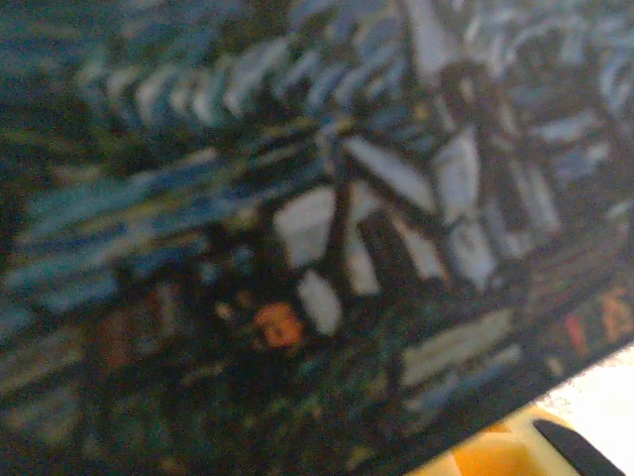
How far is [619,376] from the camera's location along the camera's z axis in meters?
0.577

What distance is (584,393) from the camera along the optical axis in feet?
1.954

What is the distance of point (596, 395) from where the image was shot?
58.4cm

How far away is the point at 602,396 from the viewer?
1.891 ft

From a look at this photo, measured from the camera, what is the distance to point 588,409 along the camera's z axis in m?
0.578
